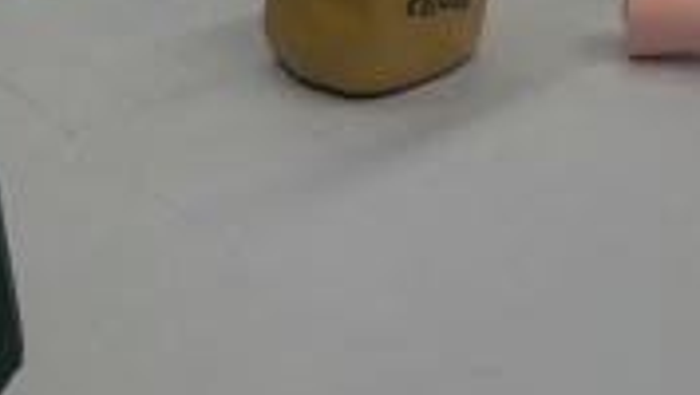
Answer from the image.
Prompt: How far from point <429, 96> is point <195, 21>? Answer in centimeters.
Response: 11.5cm

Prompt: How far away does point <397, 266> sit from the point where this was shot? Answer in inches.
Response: 8.8in

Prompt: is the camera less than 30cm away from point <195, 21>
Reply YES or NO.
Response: NO

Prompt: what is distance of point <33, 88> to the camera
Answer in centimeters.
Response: 31.0cm

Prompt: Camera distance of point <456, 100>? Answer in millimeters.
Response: 305mm

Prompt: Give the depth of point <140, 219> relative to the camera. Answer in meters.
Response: 0.241m

